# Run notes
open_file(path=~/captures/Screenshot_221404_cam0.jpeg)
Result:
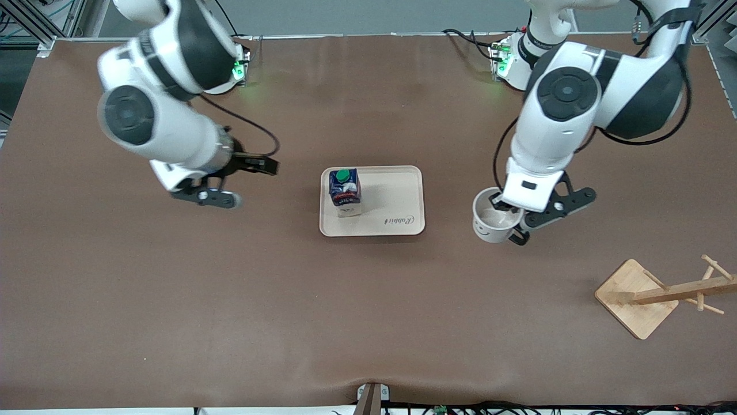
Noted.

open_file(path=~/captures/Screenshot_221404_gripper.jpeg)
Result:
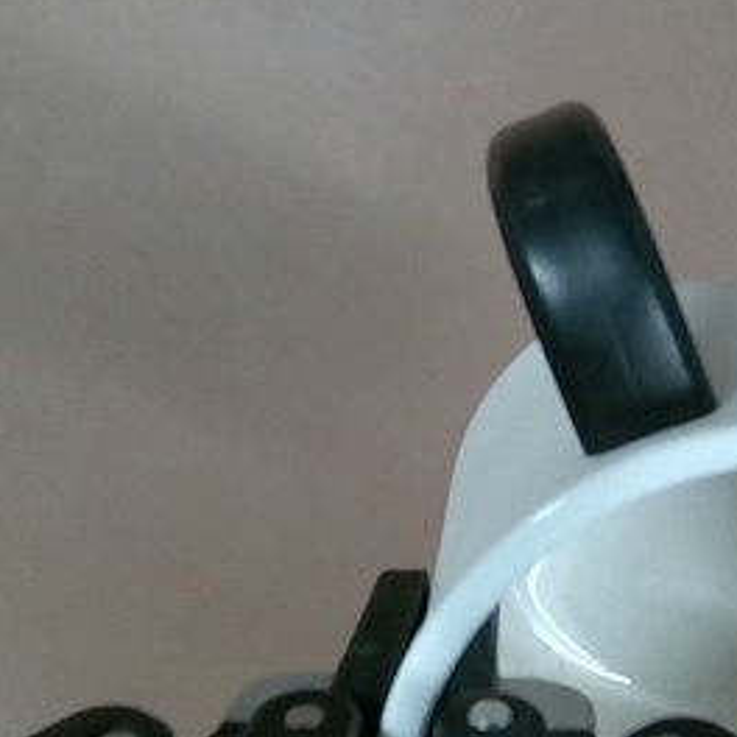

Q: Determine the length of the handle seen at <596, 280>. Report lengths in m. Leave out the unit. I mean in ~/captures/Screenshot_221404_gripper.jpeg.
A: 0.038
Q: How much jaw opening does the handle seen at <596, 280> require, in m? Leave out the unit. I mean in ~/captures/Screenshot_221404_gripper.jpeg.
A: 0.015
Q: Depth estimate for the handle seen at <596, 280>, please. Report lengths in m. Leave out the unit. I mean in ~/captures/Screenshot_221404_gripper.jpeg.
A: 0.116
